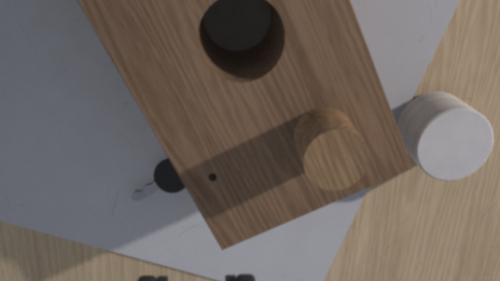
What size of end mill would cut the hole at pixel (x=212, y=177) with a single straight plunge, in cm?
0.4
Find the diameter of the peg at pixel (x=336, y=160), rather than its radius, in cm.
2.8
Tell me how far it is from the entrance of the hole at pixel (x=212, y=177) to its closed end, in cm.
0.8
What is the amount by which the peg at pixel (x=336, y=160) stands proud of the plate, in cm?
3.4
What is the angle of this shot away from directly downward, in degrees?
20
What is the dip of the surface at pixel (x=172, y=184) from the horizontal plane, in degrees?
0
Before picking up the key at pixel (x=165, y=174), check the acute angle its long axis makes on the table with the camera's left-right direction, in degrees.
49
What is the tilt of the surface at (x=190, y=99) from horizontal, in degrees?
0
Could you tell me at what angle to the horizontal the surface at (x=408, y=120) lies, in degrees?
90
